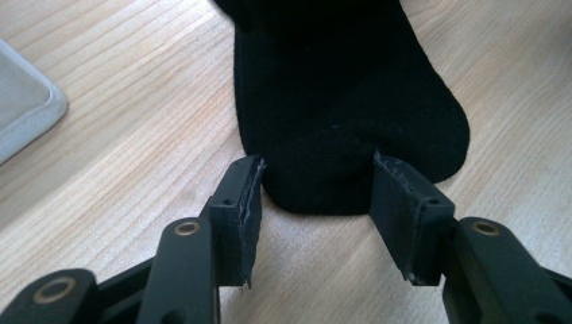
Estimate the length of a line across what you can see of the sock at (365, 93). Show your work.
Physical size ≈ 8.7 cm
Endpoints: (238, 115), (442, 80)
Size in pixels = sqrt((442 - 238)^2 + (115 - 80)^2) = 207 px
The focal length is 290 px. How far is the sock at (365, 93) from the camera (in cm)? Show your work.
Depth = focal length * physical size / size in pixels = 290 * 8.7 / 207 = 12.2 cm
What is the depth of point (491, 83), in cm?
13.6
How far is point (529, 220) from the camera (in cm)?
11.2
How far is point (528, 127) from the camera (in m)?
0.128
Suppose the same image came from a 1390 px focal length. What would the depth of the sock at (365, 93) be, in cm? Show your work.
Depth = focal length * physical size / size in pixels = 1390 * 8.7 / 207 = 58.4 cm
